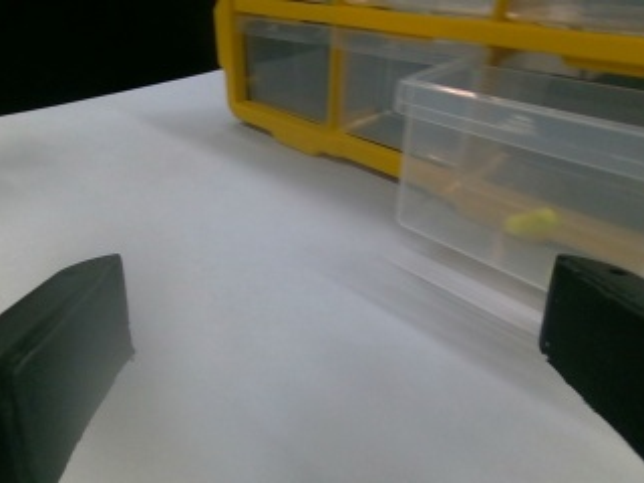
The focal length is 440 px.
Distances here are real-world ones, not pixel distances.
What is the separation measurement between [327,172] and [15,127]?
1.120 feet

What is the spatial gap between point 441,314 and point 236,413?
0.11 meters

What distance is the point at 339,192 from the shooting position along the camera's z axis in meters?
0.33

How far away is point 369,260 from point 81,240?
0.594 ft

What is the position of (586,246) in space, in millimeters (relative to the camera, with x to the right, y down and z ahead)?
(106, 2, 182)

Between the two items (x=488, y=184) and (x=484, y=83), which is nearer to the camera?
(x=488, y=184)

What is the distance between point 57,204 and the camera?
305mm

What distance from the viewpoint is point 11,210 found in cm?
29.6

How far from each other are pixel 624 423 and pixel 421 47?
255 mm

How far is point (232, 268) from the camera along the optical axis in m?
0.25

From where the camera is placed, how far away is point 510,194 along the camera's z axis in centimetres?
19.3

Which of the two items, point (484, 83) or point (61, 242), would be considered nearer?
point (484, 83)

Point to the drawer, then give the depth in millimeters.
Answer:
(542, 196), 184 millimeters

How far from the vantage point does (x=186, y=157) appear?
37.7 cm

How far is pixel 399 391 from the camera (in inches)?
7.23

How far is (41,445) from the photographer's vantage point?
0.198 feet

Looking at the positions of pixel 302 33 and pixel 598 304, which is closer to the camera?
pixel 598 304

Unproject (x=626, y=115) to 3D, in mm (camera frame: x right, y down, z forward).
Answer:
(139, -58, 207)
